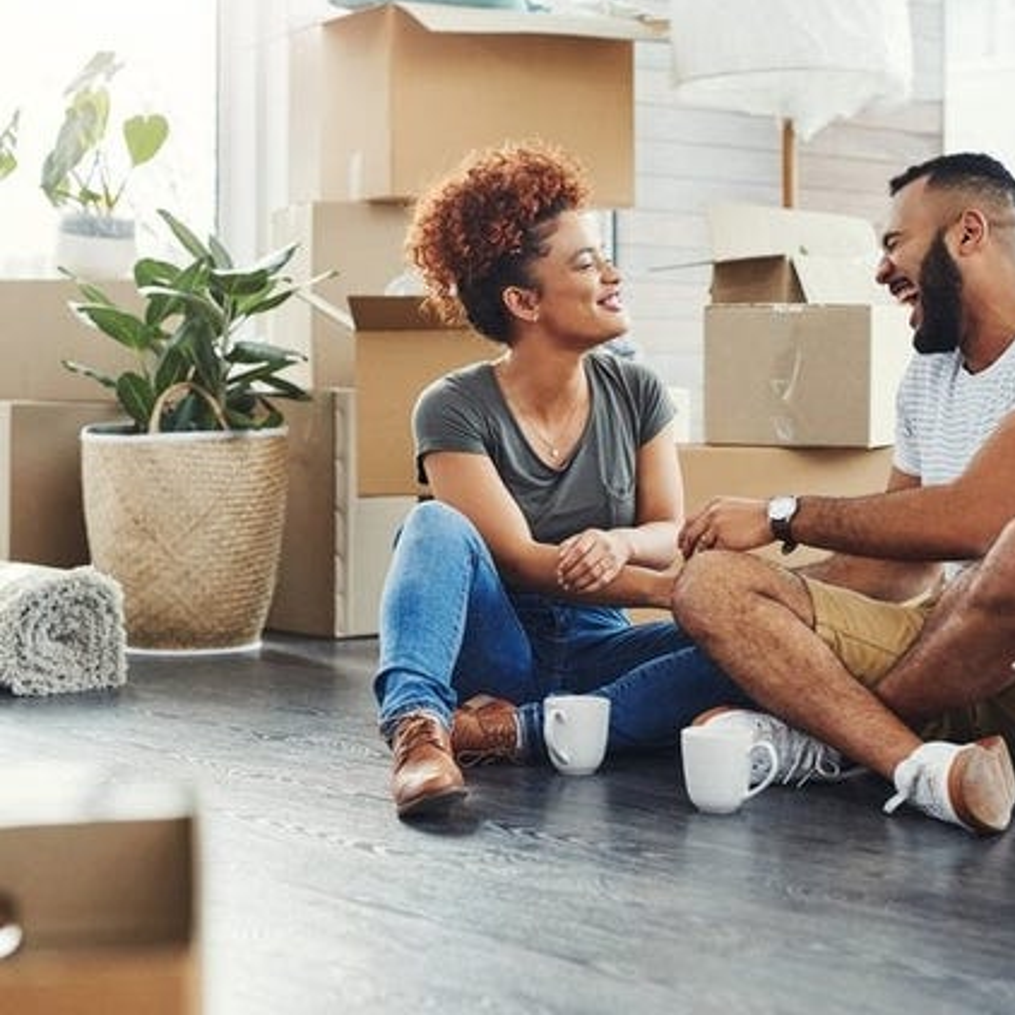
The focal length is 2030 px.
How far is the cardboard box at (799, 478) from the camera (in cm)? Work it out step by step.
Edge pixels: (682, 477), (888, 481)
Physical size across the line of sight ~ 34.8 cm
Size in the image = sqrt((888 - 682)**2 + (481 - 477)**2) = 206 px
Depth = focal length * physical size / size in the image = 2030 * 34.8 / 206 = 342.9 cm
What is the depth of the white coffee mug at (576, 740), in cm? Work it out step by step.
Edge pixels: (576, 695), (576, 775)
Physical size across the line of sight ~ 10.2 cm
Size in the image = 775 - 695 = 80 px
Depth = focal length * physical size / size in the image = 2030 * 10.2 / 80 = 258.8 cm
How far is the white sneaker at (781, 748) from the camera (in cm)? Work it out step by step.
Edge pixels: (711, 714), (833, 778)
Physical size across the line of sight ~ 17.1 cm
Size in the image = sqrt((833 - 711)**2 + (778 - 714)**2) = 138 px
Depth = focal length * physical size / size in the image = 2030 * 17.1 / 138 = 251.5 cm
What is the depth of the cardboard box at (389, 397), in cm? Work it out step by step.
Edge pixels: (412, 295), (412, 494)
Physical size across the line of sight ~ 37.3 cm
Size in the image = 494 - 295 = 199 px
Depth = focal length * physical size / size in the image = 2030 * 37.3 / 199 = 380.5 cm
